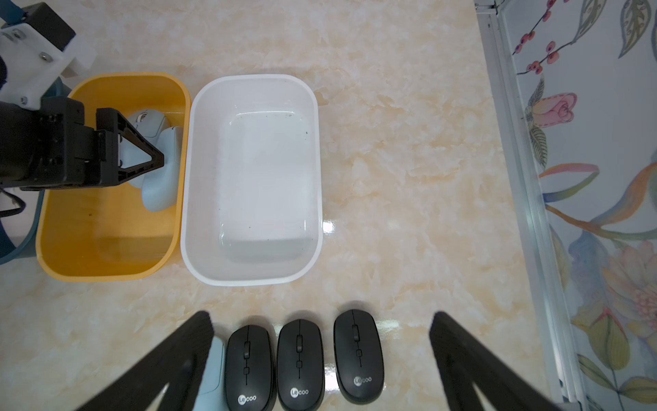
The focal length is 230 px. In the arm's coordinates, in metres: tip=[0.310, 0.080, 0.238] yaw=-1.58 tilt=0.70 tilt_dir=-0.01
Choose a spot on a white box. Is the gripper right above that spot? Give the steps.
White box: pixel (255, 281)
Where the gripper would land: (321, 279)
Offset right in the picture ~ -0.072 m
Offset up in the picture ~ 0.002 m
Picture right, in the arm's axes = (cos(yaw), sin(yaw)) = (cos(-1.58), sin(-1.58)) = (-0.009, -1.000)
Picture up, in the arm's axes = (-sin(yaw), cos(yaw)) = (1.000, -0.009)
Move = offset right * picture right + offset up * picture up = -0.072 * (-0.009, -1.000) + 0.002 * (1.000, -0.009) = (0.003, 0.072) m
Goal = tip + move = (0.310, 0.080) + (0.003, 0.072) = (0.313, 0.152) m
Distance to move = sqrt(0.003**2 + 0.072**2) = 0.072 m
Lined up (within 0.02 m)? 0.072 >= 0.02, so no
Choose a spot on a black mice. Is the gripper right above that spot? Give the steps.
Black mice: pixel (300, 363)
Where the gripper would land: (321, 279)
Offset right in the picture ~ -0.023 m
Offset up in the picture ~ -0.087 m
Picture right, in the arm's axes = (cos(yaw), sin(yaw)) = (cos(-1.58), sin(-1.58)) = (-0.009, -1.000)
Picture up, in the arm's axes = (-sin(yaw), cos(yaw)) = (1.000, -0.009)
Move = offset right * picture right + offset up * picture up = -0.023 * (-0.009, -1.000) + (-0.087) * (1.000, -0.009) = (-0.087, 0.024) m
Goal = tip + move = (0.310, 0.080) + (-0.087, 0.024) = (0.223, 0.104) m
Distance to move = sqrt((-0.087)**2 + 0.024**2) = 0.090 m
Lined up (within 0.02 m)? 0.090 >= 0.02, so no
